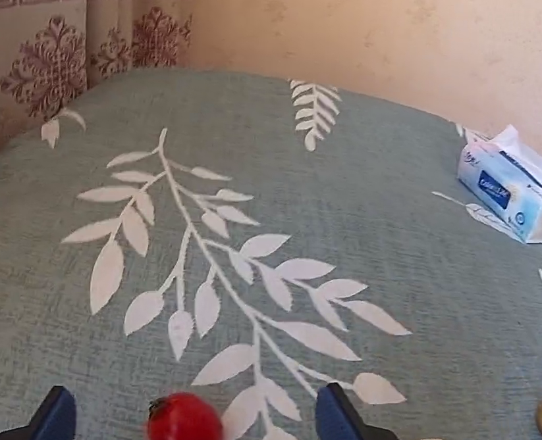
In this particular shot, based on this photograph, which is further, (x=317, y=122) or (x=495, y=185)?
(x=317, y=122)

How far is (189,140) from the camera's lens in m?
0.369

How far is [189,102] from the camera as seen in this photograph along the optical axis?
0.438 m

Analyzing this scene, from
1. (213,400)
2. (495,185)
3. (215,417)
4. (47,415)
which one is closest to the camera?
(47,415)

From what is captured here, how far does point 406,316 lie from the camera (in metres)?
0.233

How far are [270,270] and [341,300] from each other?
0.046m

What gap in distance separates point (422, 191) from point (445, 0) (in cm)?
90.9

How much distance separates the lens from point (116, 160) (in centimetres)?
30.1

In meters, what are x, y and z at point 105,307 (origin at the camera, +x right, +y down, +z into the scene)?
(-0.082, 0.043, 0.186)

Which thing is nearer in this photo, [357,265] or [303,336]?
[303,336]

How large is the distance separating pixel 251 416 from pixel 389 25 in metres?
1.109

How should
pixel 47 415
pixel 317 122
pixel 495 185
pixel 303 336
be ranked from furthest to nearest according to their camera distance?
pixel 317 122
pixel 495 185
pixel 303 336
pixel 47 415

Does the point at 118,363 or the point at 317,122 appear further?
the point at 317,122

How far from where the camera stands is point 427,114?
1.748 ft

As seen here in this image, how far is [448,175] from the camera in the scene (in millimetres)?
434

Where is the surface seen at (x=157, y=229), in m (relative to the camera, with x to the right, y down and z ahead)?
(-0.070, 0.005, 0.244)

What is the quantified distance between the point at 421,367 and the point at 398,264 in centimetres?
8.5

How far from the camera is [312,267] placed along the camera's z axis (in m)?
0.252

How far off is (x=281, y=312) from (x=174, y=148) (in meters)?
0.198

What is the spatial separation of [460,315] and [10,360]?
0.262 m

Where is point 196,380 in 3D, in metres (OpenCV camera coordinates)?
(-0.032, 0.071, 0.168)

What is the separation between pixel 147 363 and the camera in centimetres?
16.9

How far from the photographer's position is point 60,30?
39.9 centimetres
